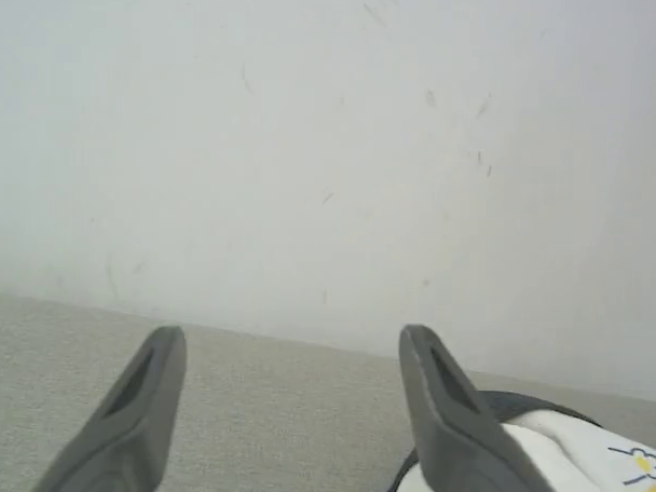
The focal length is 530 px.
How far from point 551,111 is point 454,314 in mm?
273

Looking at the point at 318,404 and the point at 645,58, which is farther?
the point at 645,58

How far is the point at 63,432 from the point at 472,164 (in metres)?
0.501

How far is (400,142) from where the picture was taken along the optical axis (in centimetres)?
61.1

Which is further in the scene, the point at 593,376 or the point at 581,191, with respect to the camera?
the point at 593,376

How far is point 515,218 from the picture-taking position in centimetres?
66.3

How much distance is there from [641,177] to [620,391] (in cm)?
32.5

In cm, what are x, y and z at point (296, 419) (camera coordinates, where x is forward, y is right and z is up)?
(38.7, -2.4, -12.8)

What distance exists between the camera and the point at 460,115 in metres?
0.607

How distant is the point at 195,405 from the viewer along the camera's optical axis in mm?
374

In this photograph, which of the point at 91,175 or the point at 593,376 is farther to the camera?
the point at 593,376

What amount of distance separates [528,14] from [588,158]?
0.608ft

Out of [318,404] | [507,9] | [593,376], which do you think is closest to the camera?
[318,404]

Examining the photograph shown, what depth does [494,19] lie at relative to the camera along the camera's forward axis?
0.574 metres

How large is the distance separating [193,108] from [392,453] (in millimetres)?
402

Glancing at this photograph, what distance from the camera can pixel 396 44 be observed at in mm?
572

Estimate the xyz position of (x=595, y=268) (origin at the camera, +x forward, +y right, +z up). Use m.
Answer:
(0.703, 0.347, -0.030)

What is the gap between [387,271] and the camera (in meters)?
0.668

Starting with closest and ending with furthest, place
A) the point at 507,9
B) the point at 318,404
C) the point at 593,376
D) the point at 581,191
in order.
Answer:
the point at 318,404 → the point at 507,9 → the point at 581,191 → the point at 593,376

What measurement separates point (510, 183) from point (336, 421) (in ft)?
1.264

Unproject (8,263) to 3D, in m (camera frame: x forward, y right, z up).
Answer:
(0.609, -0.377, -0.021)

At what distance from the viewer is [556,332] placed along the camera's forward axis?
733 mm

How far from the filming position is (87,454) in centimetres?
6.8
